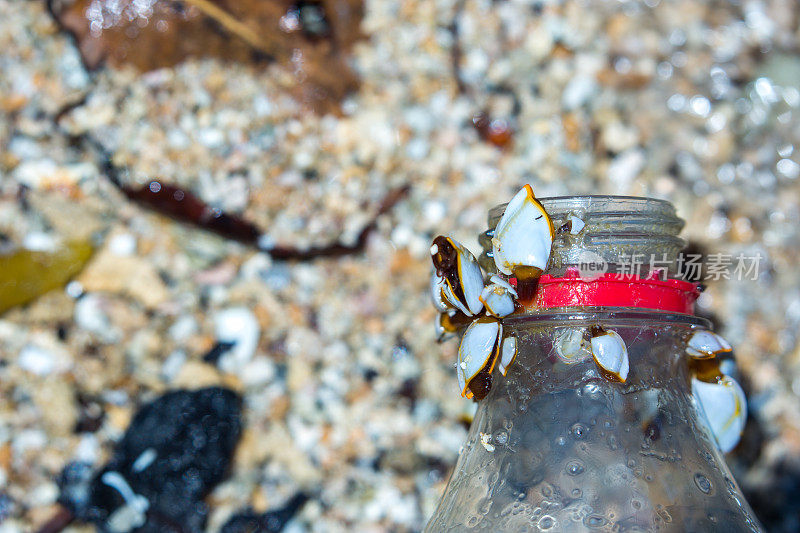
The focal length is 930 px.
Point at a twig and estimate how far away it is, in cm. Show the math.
Pixel: (217, 218)
Edges: (58, 128), (361, 248)
Apparent size = √((361 - 58)² + (248 - 128)²) = 326 px
True size ≈ 6.9 cm
Depth = focal length · true size / apparent size = 930 · 6.9 / 326 = 19.7 cm
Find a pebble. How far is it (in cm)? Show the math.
Pixel: (237, 336)
Edges: (236, 307), (236, 370)
Apparent size = 370 - 307 = 63 px
True size ≈ 1.3 cm
Depth = focal length · true size / apparent size = 930 · 1.3 / 63 = 19.2 cm
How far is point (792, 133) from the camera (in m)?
0.21
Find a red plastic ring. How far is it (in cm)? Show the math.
Pixel: (614, 292)
Edges: (512, 282), (698, 294)
Apparent size = √((698 - 512)² + (294 - 282)²) = 186 px
True size ≈ 2.4 cm
Depth = focal length · true size / apparent size = 930 · 2.4 / 186 = 12.0 cm
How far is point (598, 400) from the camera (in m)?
0.12
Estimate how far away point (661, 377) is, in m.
0.13
